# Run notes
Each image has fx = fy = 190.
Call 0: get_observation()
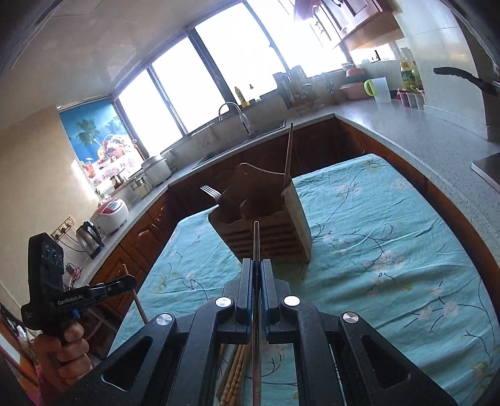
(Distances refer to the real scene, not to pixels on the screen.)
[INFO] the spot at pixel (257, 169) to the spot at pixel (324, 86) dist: 142 centimeters.
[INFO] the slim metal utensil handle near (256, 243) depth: 14 centimeters.
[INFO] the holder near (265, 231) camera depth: 31 centimeters.
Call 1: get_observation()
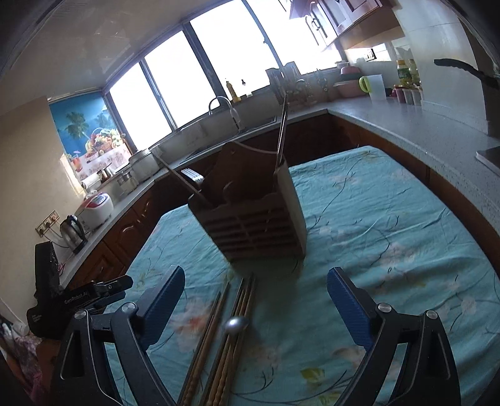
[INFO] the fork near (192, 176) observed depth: 31 centimeters.
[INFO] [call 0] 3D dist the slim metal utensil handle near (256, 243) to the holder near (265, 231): 17 centimeters.
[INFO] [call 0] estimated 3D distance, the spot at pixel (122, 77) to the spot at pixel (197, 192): 191 centimeters.
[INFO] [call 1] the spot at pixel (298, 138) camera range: 114 centimeters.
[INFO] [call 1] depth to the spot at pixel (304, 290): 23 centimeters.
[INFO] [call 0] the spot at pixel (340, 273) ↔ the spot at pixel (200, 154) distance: 190 centimeters.
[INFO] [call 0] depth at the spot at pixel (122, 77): 149 centimeters.
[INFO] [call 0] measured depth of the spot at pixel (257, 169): 32 centimeters.
